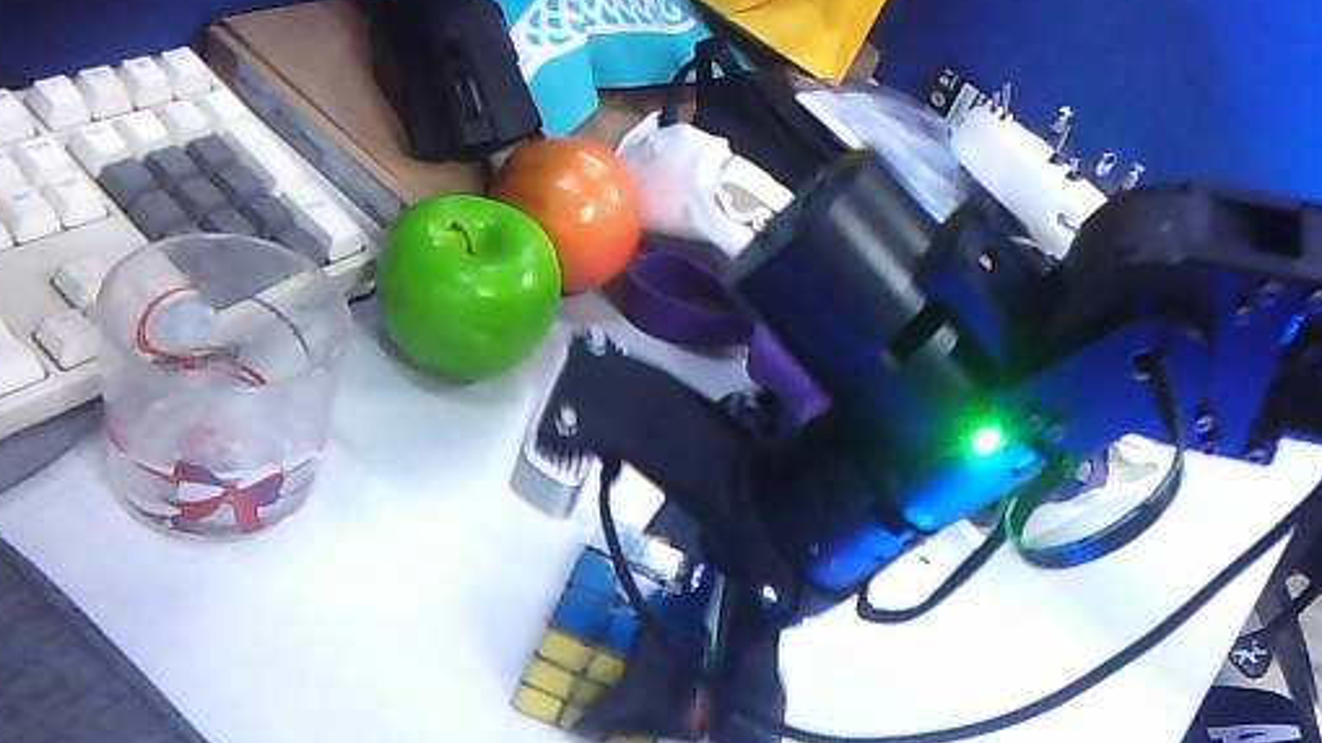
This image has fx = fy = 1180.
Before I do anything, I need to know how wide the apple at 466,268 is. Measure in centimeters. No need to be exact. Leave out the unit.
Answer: 8
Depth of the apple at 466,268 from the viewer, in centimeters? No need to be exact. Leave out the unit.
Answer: 50
